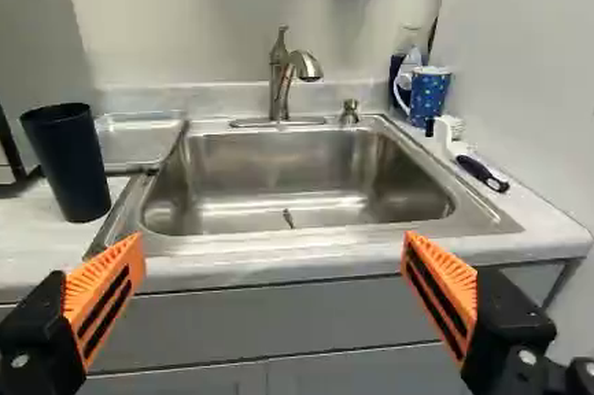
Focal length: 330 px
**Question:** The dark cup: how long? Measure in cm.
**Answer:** 18.7 cm

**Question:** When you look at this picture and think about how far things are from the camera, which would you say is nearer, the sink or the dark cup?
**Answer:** the dark cup

